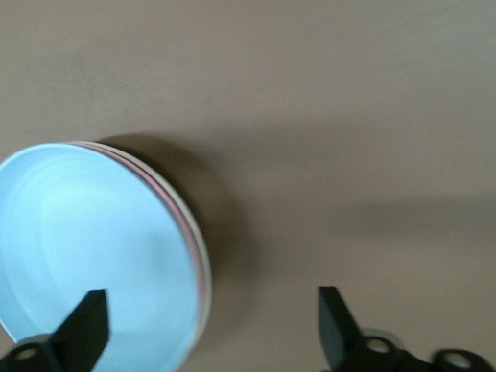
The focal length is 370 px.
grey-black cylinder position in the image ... Grey-black cylinder not found
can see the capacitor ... No
